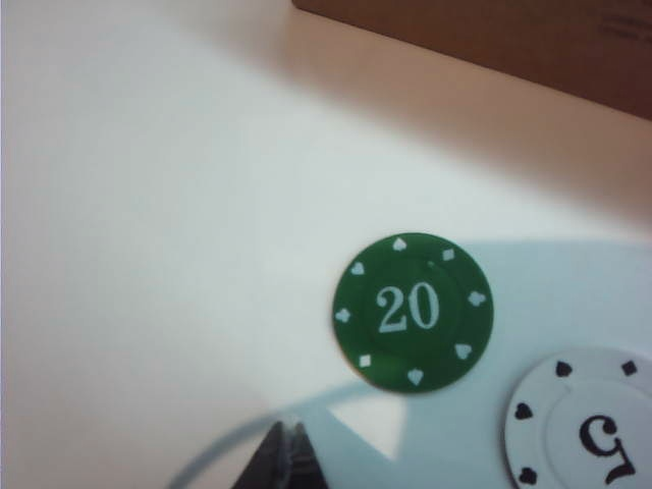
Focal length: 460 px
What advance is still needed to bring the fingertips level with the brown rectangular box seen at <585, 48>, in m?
0.048
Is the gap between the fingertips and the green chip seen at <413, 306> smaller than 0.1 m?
Yes.
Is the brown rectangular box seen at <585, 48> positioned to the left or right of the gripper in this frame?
right
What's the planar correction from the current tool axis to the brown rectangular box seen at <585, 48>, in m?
right: 0.063 and up: 0.065
